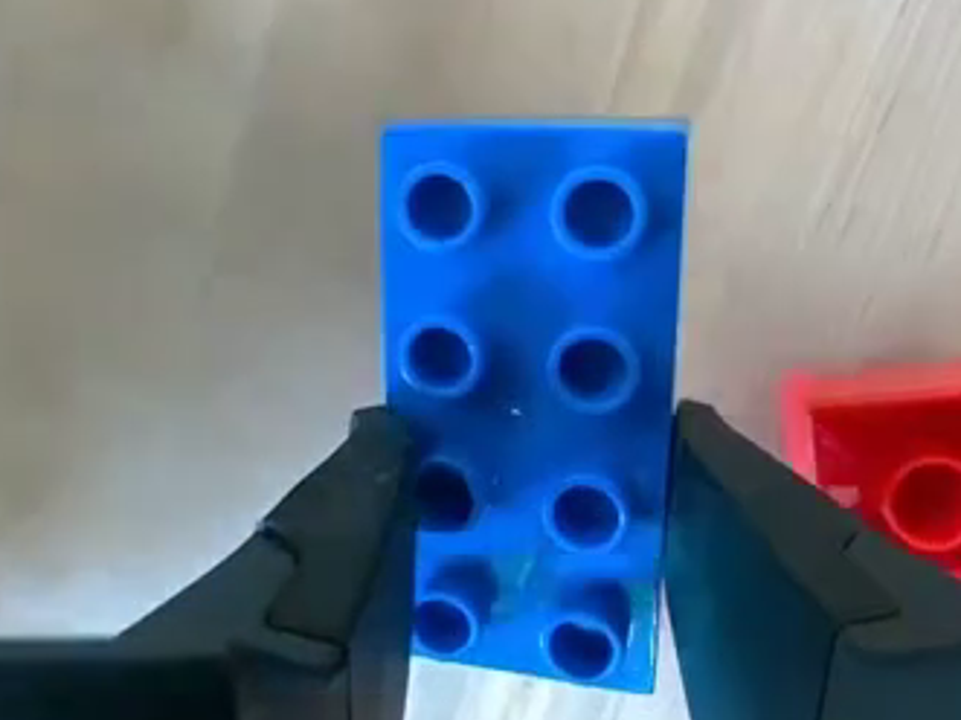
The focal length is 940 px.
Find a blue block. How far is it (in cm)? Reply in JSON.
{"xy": [532, 204], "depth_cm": 9.6}
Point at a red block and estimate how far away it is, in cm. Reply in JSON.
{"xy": [924, 442], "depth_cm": 12.8}
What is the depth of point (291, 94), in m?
0.16
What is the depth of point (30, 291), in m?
0.17
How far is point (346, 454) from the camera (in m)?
0.09
